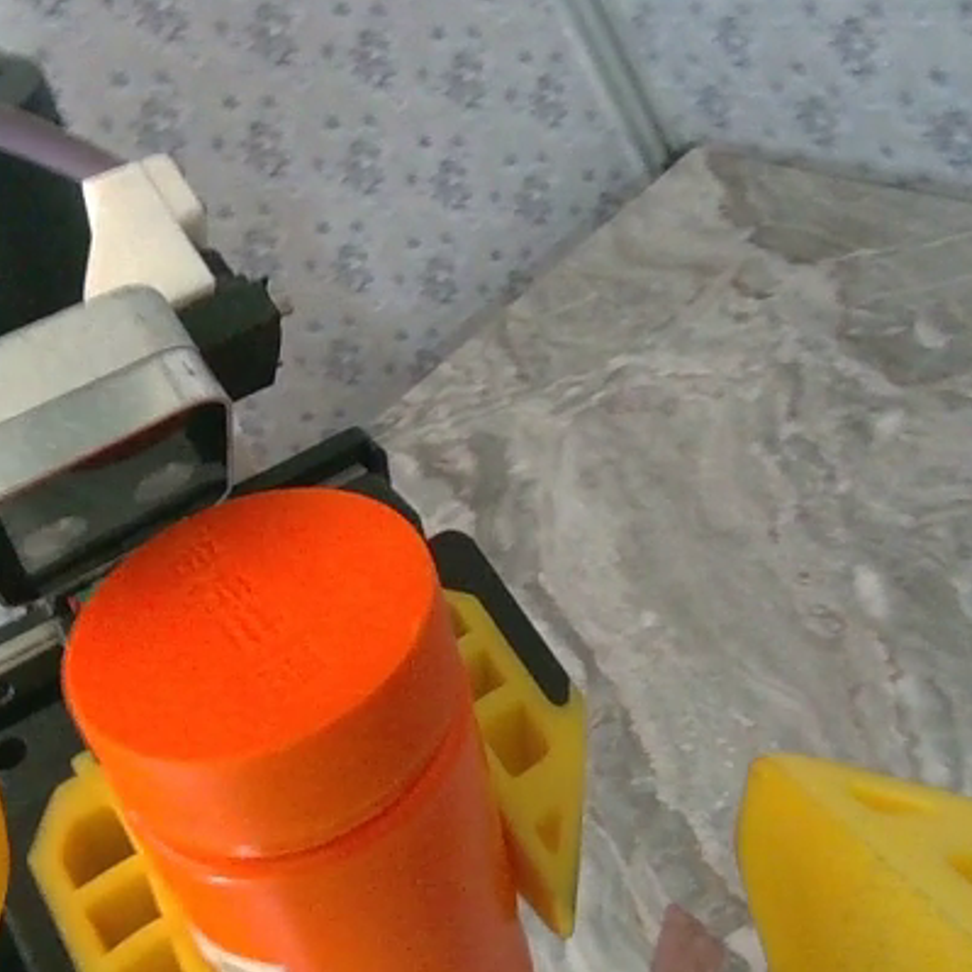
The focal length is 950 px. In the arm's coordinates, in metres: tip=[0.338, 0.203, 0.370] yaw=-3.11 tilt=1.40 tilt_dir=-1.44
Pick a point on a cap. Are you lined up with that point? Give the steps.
Cap: at (249, 678)
Spot straight below the gripper: below the image
Gap right in the image: about -0.012 m
Gap up in the image: about 0.018 m
Image right, in the arm's axes = (cos(yaw), sin(yaw)) = (cos(-3.11), sin(-3.11)) = (-1.000, -0.032)
Image up, in the arm's axes = (-sin(yaw), cos(yaw)) = (0.032, -1.000)
Move = gap right * image right + gap up * image up = -0.012 * (-1.000, -0.032) + 0.018 * (0.032, -1.000) = (0.013, -0.018) m
Goal = tip + move = (0.338, 0.203) + (0.013, -0.018) = (0.351, 0.185) m
Distance to move = sqrt(0.013^2 + (-0.018)^2) = 0.022 m
Lined up (within 0.02 m)? 0.022 >= 0.02, so no
